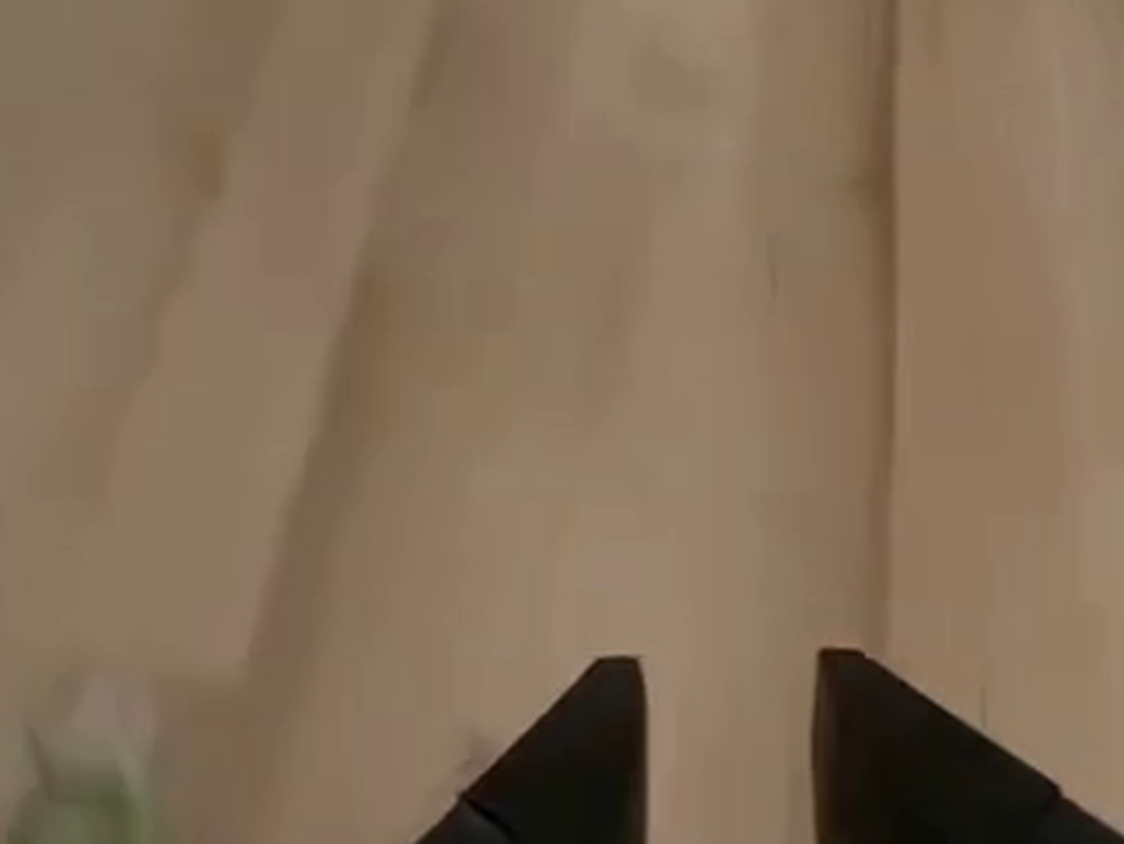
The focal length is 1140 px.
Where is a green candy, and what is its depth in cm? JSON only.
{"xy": [96, 821], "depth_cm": 23.7}
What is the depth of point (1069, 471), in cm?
26.7
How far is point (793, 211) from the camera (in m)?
0.306
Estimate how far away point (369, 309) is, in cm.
29.6
